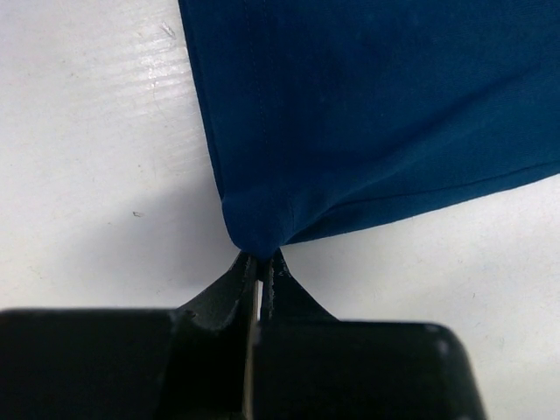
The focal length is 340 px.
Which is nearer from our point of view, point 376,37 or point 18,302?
point 376,37

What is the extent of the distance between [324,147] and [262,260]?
0.055 meters

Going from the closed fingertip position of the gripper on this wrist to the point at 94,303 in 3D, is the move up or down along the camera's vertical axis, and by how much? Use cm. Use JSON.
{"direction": "down", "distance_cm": 2.4}

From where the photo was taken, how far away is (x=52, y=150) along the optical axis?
12.8 cm

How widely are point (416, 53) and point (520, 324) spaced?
15.6 centimetres

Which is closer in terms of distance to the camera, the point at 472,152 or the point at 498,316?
the point at 472,152

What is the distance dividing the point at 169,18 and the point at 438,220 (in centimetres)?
13.7

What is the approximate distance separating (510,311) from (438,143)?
10.8 centimetres

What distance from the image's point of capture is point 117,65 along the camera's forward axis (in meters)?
0.119

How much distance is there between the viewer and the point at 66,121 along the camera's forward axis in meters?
0.124

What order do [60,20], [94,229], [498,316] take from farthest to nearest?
[498,316]
[94,229]
[60,20]

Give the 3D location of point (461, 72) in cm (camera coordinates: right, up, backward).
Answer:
(7.2, 5.5, -13.3)

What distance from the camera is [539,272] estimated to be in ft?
0.569

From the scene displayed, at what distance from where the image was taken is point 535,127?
0.143m

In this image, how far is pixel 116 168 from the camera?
0.436 ft

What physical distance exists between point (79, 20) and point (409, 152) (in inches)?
5.13

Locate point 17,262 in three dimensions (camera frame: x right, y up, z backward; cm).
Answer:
(-11.0, -2.1, -14.3)

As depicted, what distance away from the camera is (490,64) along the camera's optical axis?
13.3 cm

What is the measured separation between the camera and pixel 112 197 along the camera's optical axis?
0.449 feet

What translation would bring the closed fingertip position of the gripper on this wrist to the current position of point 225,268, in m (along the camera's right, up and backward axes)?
(-0.018, -0.008, -0.005)

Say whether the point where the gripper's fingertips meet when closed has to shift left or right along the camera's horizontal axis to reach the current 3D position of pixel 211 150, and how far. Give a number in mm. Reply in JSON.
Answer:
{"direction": "left", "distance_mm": 21}

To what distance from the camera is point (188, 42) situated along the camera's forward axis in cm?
11.9

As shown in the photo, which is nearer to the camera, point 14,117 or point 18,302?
point 14,117

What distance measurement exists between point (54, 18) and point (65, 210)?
0.227 ft

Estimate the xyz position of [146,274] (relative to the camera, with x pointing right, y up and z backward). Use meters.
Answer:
(-0.059, -0.028, -0.152)

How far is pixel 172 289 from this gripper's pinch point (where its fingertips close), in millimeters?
46

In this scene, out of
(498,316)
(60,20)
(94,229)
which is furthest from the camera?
(498,316)
